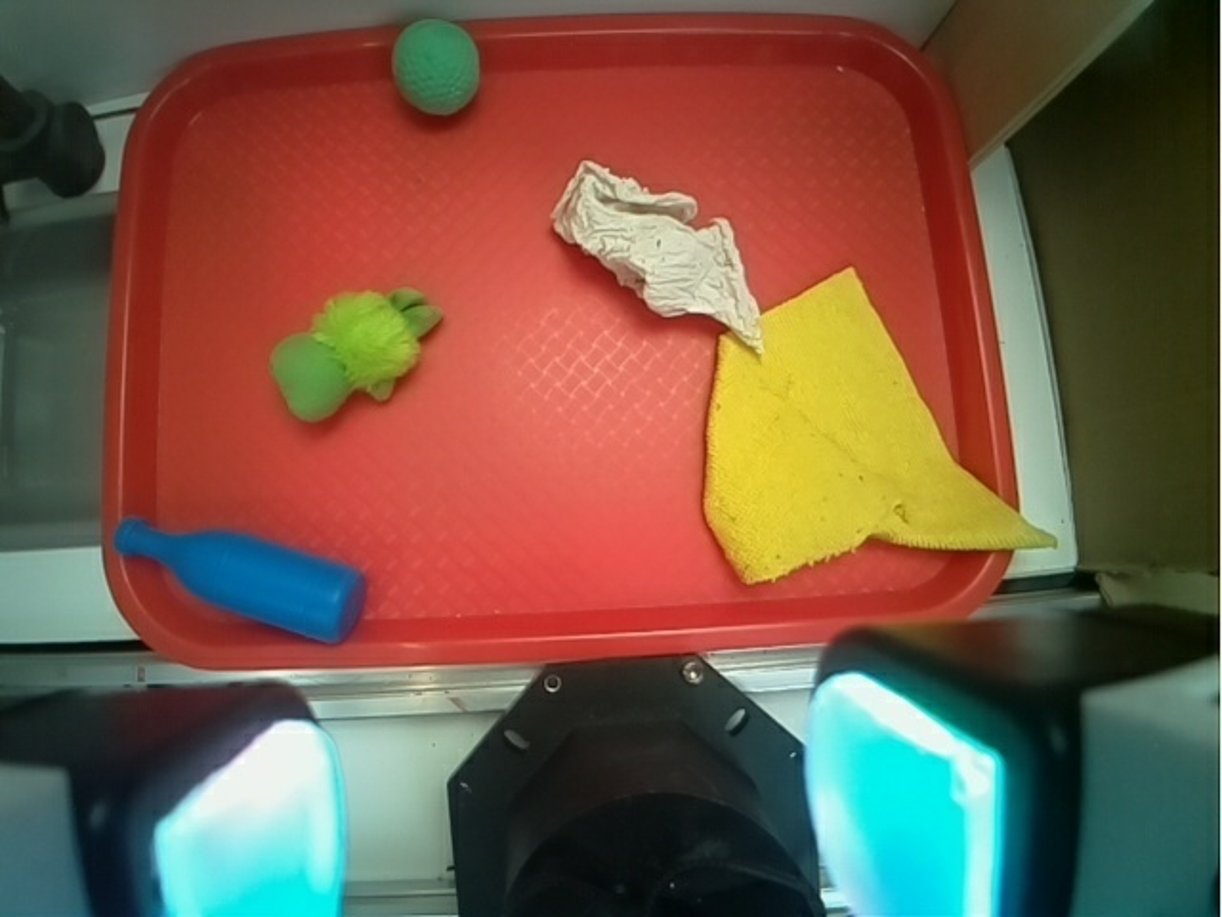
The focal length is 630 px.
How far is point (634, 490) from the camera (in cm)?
32.2
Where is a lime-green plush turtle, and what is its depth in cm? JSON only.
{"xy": [346, 350], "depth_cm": 30.2}
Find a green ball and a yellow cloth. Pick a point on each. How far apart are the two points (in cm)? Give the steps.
Green ball: at (436, 63), depth ≈ 31.3 cm
Yellow cloth: at (831, 436), depth ≈ 31.9 cm
Difference across the image ≈ 27.8 cm
Depth difference = 31.9 - 31.3 = 0.6 cm
Straight-line distance = √(difference across the image² + depth difference²) = √(27.8² + 0.6²) = 27.8 cm
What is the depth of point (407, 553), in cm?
31.9
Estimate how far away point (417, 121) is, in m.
0.338
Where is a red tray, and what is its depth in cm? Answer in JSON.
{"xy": [554, 554], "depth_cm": 31.9}
